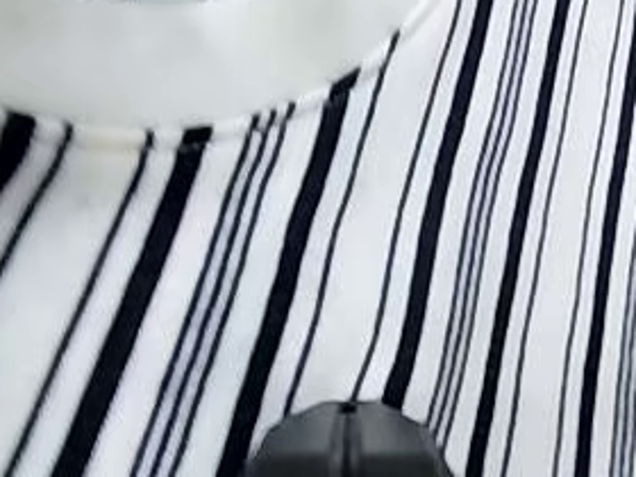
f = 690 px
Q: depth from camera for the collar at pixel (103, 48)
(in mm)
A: 96
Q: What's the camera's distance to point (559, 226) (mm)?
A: 133
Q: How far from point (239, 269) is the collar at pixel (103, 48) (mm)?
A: 33
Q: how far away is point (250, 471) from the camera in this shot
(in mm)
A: 70
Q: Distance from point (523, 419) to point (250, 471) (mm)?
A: 62
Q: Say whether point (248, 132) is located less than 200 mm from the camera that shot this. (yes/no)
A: Yes.
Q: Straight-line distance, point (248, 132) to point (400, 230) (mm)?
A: 29
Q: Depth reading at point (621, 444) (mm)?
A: 122
